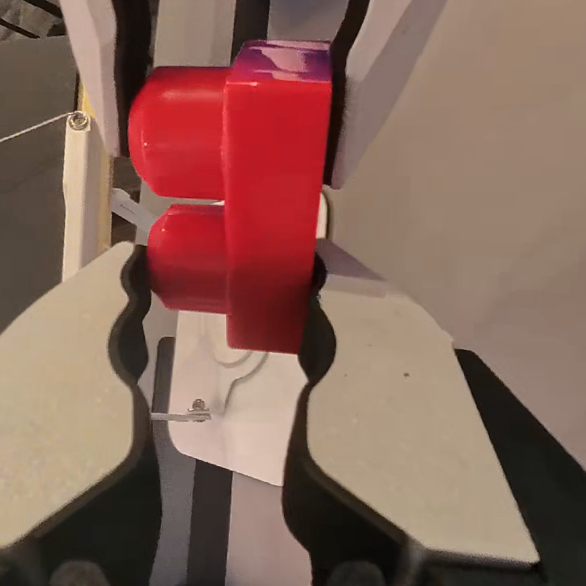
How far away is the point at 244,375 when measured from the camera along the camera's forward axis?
1.380ft

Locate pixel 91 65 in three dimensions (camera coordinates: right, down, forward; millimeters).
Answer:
(-40, -44, 98)

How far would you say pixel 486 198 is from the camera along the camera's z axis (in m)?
0.323

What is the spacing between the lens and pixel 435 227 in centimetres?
34.1

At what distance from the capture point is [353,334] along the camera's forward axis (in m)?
0.097

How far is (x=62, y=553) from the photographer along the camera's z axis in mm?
61

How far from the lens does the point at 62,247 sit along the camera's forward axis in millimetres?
292

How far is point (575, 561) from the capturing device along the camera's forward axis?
0.066 metres

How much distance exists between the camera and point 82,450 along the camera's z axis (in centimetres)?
7.0

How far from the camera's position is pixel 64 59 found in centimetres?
32.6
